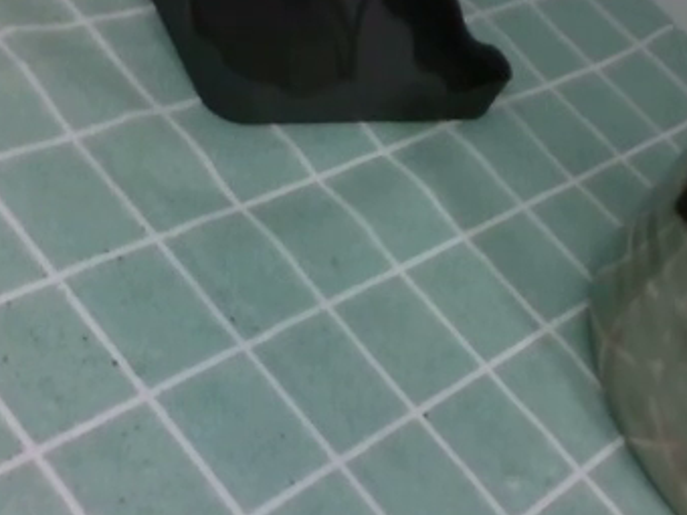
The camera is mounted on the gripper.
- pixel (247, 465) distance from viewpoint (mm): 370
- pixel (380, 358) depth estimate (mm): 419
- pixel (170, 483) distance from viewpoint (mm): 356
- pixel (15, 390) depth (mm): 353
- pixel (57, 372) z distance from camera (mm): 362
